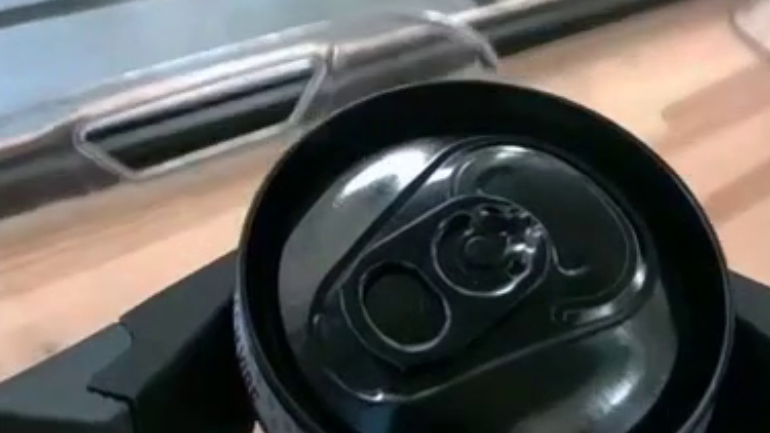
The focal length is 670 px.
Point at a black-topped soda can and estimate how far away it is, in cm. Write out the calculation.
Location: (483, 302)
Endpoints: (236, 301), (727, 296)
Span in pixels = sqrt((727 - 236)^2 + (301 - 296)^2) = 491 px
Real span: about 5.8 cm
Depth = focal length * real span / span in pixels = 670 * 5.8 / 491 = 7.9 cm
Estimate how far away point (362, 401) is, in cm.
7.0
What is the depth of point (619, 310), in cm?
7.6
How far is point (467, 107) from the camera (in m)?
0.091
